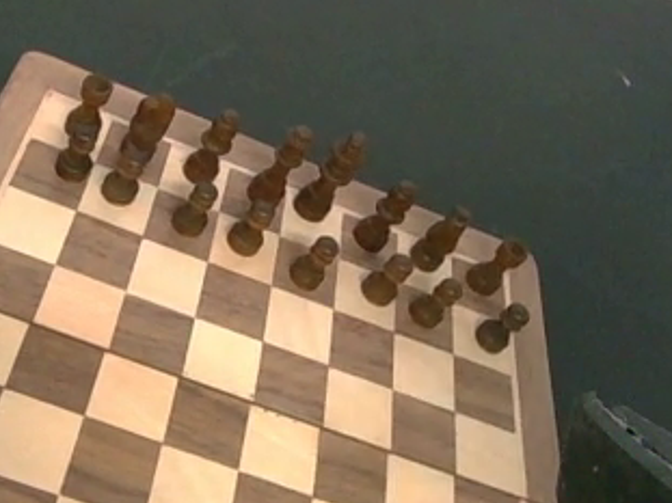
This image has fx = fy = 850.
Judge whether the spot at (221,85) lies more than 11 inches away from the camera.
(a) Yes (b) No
a
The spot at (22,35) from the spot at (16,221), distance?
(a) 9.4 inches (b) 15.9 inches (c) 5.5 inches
c
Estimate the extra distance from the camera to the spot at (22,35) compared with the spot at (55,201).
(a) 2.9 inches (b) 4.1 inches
a
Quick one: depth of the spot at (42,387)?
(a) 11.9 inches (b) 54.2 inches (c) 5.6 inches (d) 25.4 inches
a
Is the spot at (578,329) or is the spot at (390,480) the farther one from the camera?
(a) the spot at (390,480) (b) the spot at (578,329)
b
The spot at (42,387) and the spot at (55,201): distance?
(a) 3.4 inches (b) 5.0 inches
a
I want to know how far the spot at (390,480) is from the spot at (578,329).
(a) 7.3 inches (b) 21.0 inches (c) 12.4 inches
a
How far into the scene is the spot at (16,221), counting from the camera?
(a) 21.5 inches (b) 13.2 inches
b
